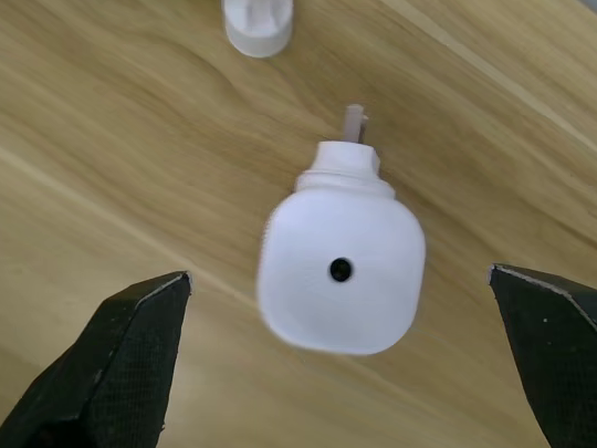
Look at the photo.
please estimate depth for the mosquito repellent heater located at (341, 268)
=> 12.6 cm.
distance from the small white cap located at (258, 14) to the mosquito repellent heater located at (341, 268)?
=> 10.4 cm.
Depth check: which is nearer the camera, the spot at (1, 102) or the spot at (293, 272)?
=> The spot at (293, 272).
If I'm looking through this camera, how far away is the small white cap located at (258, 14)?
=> 16.5 cm.
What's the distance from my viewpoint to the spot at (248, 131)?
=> 18.2 cm.
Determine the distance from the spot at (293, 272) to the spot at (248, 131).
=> 8.0 cm.
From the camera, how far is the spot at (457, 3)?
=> 19.0 cm.
